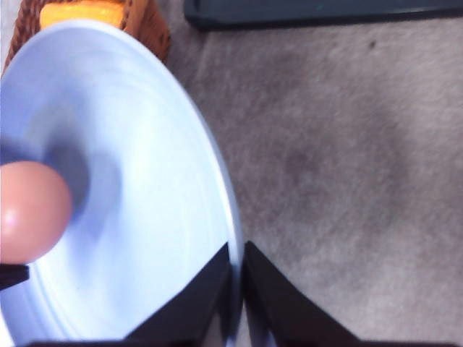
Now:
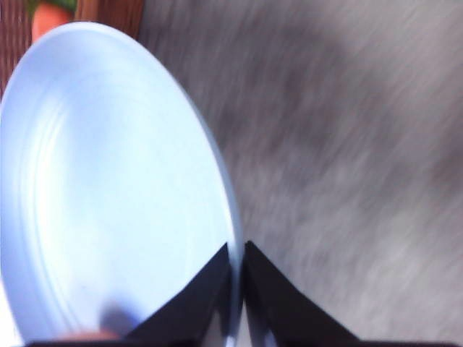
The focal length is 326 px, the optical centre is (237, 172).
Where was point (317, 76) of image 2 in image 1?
[319, 157]
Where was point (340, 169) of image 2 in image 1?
[335, 245]
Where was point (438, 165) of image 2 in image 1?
[425, 253]
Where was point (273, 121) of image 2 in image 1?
[276, 191]
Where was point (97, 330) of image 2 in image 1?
out of view
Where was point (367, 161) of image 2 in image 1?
[361, 241]
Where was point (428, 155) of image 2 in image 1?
[416, 242]
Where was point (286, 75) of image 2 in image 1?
[290, 152]
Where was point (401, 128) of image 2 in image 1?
[393, 214]
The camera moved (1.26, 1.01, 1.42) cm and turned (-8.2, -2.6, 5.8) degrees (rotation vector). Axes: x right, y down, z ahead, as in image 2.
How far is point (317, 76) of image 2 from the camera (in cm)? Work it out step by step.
In image 1: (319, 157)
Lens distortion: small
Without the rotation = (319, 157) rotated by (8.2, 2.6, -5.8) degrees = (332, 100)
Shift in y = 100 - 76 = 24 px
Pixels from centre = 100 - 172 = -72 px
Depth = (focal length × move down - pixels from centre × move ahead) / shift = (326 × 1.01 - (-72) × 1.42) / 24 = (329.26 - (-102.24)) / 24 = 431.5 / 24 = 18.0 cm
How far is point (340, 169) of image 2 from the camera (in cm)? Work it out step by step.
In image 1: (335, 245)
Lens distortion: small
Without the rotation = (335, 245) rotated by (8.2, 2.6, -5.8) degrees = (354, 187)
Shift in y = 187 - 169 = 18 px
Pixels from centre = 187 - 172 = 15 px
Depth = (focal length × move down - pixels from centre × move ahead) / shift = (326 × 1.01 - 15 × 1.42) / 18 = (329.26 - 21.3) / 18 = 307.96 / 18 = 17.1 cm
